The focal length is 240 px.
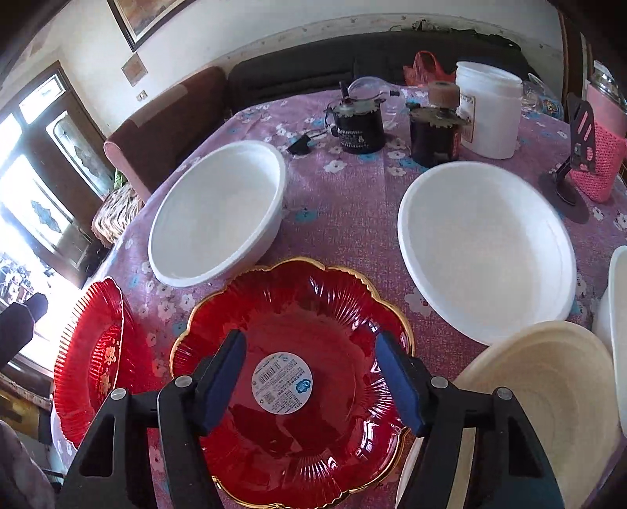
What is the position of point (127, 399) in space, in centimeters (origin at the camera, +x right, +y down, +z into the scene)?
(-6.3, 4.5, 5.6)

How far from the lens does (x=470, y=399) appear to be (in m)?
0.06

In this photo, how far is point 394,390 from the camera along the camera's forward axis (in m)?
0.08

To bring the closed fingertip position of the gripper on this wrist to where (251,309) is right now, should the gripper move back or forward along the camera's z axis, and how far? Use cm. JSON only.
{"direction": "forward", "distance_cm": 4.6}

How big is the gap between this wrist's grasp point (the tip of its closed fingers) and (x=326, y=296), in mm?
39

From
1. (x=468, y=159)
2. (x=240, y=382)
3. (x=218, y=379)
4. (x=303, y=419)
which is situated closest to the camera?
(x=218, y=379)

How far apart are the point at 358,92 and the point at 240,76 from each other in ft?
4.58

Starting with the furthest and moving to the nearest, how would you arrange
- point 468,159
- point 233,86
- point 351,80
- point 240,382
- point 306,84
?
point 233,86
point 306,84
point 351,80
point 468,159
point 240,382

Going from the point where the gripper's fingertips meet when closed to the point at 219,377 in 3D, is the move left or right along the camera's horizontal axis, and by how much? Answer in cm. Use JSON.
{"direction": "left", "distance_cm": 3.5}

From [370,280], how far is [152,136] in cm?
140.0

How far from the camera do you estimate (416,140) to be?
20.6cm

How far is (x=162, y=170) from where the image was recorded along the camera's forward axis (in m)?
1.09

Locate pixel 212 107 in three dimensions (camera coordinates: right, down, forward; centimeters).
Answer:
(-65.0, -109.2, 124.4)

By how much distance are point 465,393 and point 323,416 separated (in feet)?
0.32

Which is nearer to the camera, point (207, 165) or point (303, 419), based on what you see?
point (303, 419)

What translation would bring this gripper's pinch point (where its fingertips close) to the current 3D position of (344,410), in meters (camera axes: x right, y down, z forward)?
(0.021, 0.051, 0.002)

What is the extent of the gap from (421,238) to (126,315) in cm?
25.7

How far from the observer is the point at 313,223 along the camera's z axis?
0.731 ft

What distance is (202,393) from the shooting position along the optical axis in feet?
0.22

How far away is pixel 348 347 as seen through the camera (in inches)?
5.93

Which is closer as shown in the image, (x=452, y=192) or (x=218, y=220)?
(x=452, y=192)

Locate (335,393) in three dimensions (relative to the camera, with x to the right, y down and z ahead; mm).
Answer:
(16, 78, 139)

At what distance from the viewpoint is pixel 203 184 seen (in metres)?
0.24

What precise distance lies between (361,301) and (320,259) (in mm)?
64

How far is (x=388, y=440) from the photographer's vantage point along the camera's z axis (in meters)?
0.10

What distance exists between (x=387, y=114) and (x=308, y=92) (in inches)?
42.46
